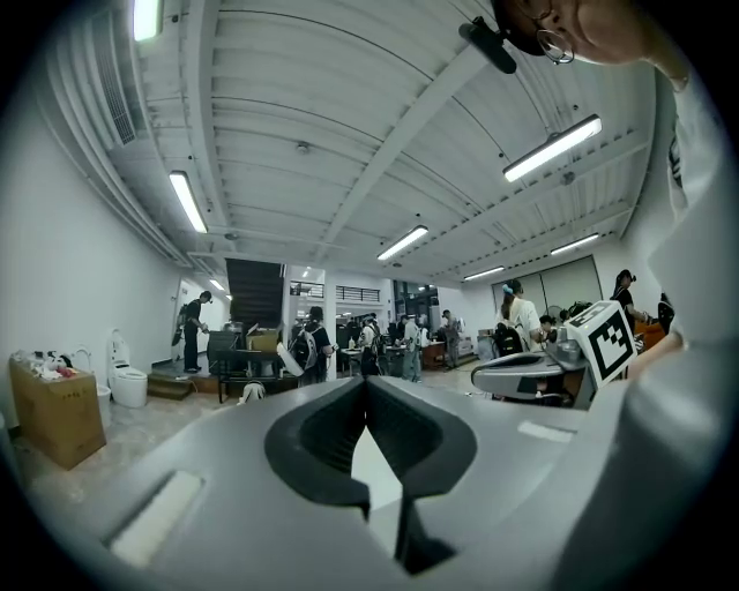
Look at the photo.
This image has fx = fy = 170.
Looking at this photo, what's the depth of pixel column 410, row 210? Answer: 2.50 m
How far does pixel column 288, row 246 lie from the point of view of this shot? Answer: 3.45 m
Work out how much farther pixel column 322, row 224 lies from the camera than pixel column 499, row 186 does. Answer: 0.99 m
